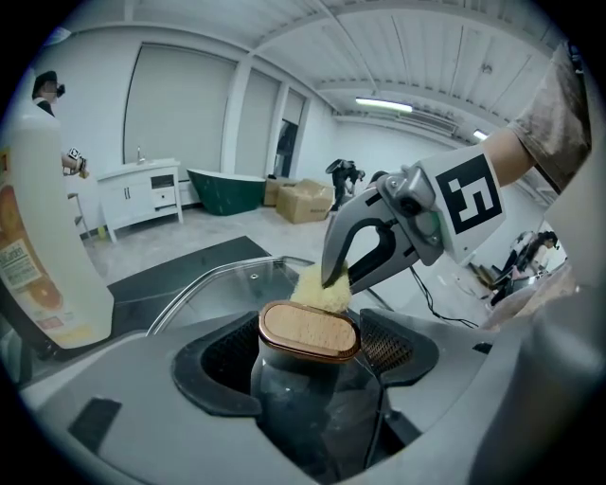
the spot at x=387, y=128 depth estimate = 312 cm
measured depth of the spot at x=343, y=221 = 13 cm
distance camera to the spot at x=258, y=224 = 205 cm
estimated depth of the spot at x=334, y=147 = 425 cm
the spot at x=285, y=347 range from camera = 8 cm
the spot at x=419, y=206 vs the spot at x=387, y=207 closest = the spot at x=419, y=206
